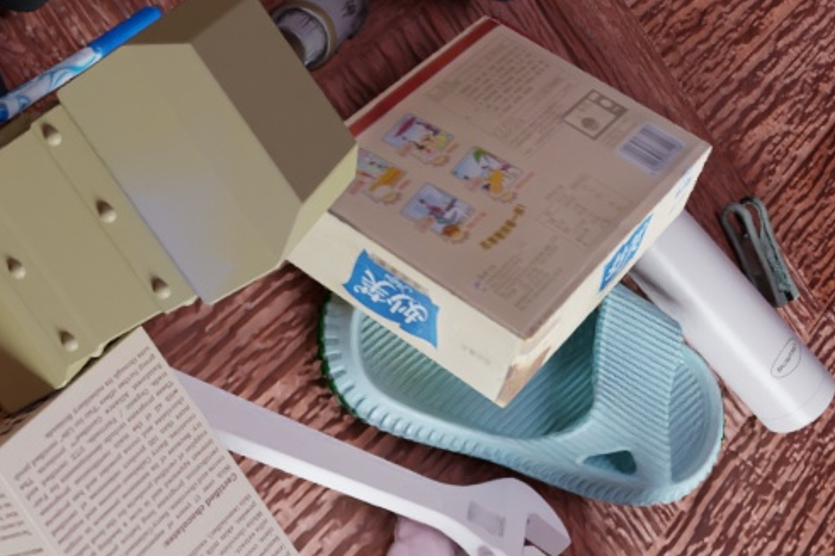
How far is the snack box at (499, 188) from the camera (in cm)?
83.2
